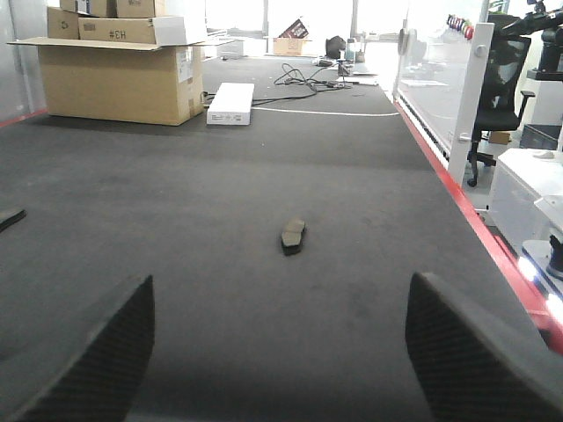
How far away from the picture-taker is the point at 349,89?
2.203 m

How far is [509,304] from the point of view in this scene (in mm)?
581

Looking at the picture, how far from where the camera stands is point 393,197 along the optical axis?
911mm

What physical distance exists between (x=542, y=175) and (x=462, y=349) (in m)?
1.994

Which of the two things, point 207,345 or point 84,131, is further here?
point 84,131

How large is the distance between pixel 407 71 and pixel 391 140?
74.6 cm

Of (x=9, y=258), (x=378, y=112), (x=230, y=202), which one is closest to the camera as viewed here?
(x=9, y=258)

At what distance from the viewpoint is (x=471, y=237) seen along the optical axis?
29.49 inches

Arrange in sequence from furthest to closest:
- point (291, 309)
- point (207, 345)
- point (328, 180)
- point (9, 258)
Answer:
point (328, 180) → point (9, 258) → point (291, 309) → point (207, 345)

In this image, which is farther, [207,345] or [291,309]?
[291,309]

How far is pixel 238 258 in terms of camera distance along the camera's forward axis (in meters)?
0.669

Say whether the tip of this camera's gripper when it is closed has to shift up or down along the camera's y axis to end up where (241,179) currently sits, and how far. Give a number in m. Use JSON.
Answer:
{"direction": "up", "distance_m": 0.070}

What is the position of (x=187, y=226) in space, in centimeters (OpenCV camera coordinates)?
(-16.4, 5.1, 76.1)

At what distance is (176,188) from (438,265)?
0.539 meters

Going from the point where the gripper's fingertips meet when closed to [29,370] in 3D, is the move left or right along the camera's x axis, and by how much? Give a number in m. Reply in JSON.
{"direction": "left", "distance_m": 0.044}

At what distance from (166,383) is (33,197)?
575 millimetres

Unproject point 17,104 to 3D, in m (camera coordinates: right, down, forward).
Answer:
(-0.896, -0.317, 1.488)

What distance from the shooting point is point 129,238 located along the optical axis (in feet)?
2.351

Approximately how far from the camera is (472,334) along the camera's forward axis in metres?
0.086

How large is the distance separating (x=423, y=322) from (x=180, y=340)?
453 mm

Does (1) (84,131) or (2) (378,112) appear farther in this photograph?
(2) (378,112)

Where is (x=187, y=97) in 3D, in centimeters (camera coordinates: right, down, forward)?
(-31.2, -33.4, 145.1)

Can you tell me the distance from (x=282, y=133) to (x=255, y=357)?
0.964 metres

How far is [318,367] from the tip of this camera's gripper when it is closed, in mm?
390

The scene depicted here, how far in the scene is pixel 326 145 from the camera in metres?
1.264

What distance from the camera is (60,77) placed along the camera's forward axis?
1.405 meters

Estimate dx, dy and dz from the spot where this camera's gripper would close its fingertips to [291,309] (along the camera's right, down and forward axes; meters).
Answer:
(0.013, 0.115, 0.441)
